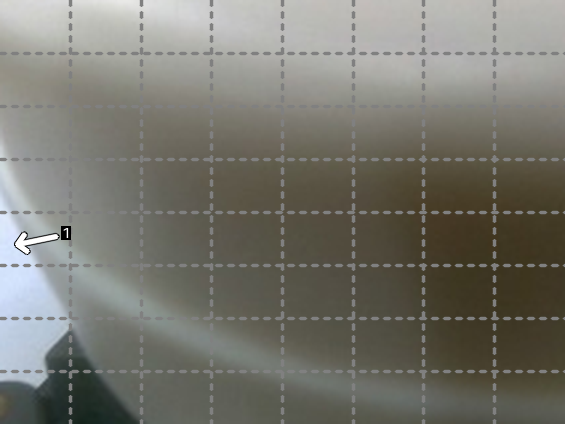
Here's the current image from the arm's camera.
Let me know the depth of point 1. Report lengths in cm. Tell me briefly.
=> Somewhere near 19.2 centimeters.
